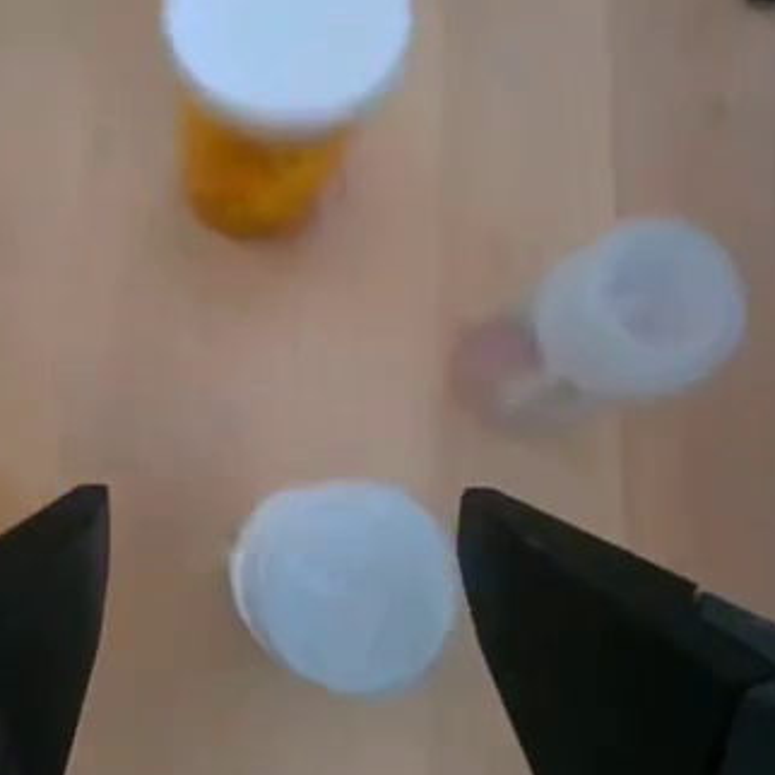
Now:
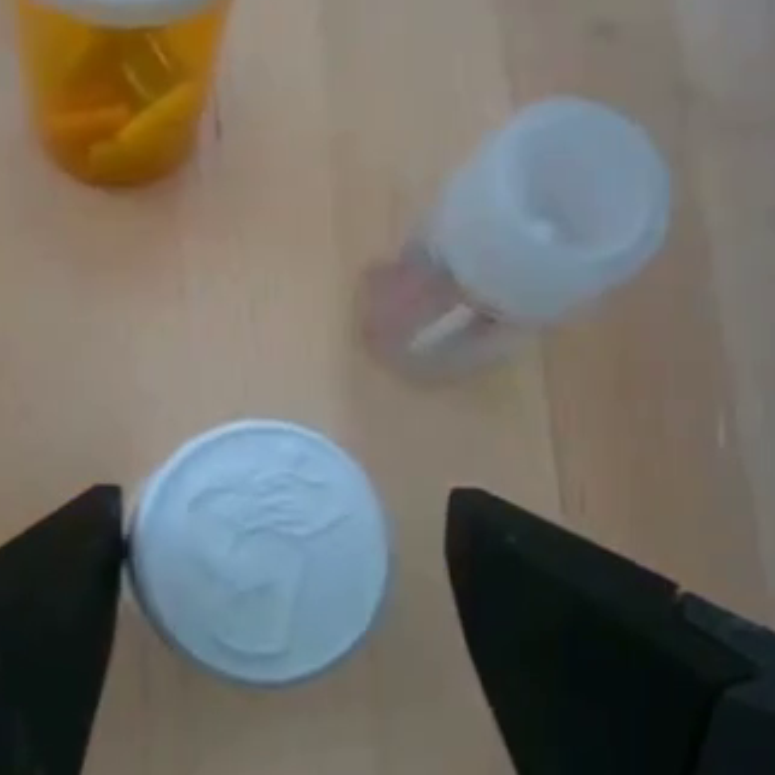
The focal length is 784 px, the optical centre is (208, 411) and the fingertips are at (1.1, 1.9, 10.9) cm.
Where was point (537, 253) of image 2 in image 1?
[620, 354]
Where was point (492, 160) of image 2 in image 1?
[585, 271]
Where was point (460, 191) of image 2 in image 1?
[556, 290]
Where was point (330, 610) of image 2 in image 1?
[405, 634]
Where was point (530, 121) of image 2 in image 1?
[622, 240]
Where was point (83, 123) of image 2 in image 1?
[224, 192]
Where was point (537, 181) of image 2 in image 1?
[624, 295]
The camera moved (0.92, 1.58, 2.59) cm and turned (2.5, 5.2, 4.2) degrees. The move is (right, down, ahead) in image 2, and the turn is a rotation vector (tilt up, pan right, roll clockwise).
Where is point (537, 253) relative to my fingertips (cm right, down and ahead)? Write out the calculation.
Match in image 1: (620, 354)
Lens distortion: small
Corrected for the turn = (620, 354) rotated by (-2.5, -5.2, -4.2) degrees = (528, 364)
Parallax in y = 364 - 253 = 111 px
Pixels from centre = 364 - 411 = -47 px
Depth = (focal length · move down - pixels from centre · move ahead) / parallax = (784 · 1.58 - (-47) · 2.59) / 111 = (1238.72 - (-121.73)) / 111 = 1360.45 / 111 = 12.3 cm
Right of the camera = (x - centre x) · depth / focal length = (537 - 208) · 12.3 / 784 = 5.2 cm
Down from the camera = (y - centre y) · depth / focal length = (253 - 411) · 12.3 / 784 = -2.5 cm
Offset = (right, down, depth) - fingertips = (5.2, -2.5, 12.3) - (1.1, 1.9, 10.9) = (4.1, -4.4, 1.4) cm
Would closing now pinch that exact spot? no
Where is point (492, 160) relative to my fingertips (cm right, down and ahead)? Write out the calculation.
Match in image 1: (585, 271)
Lens distortion: small
Corrected for the turn = (585, 271) rotated by (-2.5, -5.2, -4.2) degrees = (489, 287)
Parallax in y = 287 - 160 = 127 px
Pixels from centre = 287 - 411 = -124 px
Depth = (focal length · move down - pixels from centre · move ahead) / parallax = (784 · 1.58 - (-124) · 2.59) / 127 = (1238.72 - (-321.16)) / 127 = 1559.88 / 127 = 12.3 cm
Right of the camera = (x - centre x) · depth / focal length = (492 - 208) · 12.3 / 784 = 4.5 cm
Down from the camera = (y - centre y) · depth / focal length = (160 - 411) · 12.3 / 784 = -3.9 cm
Offset = (right, down, depth) - fingertips = (4.5, -3.9, 12.3) - (1.1, 1.9, 10.9) = (3.4, -5.8, 1.4) cm
Would closing now pinch that exact spot? no
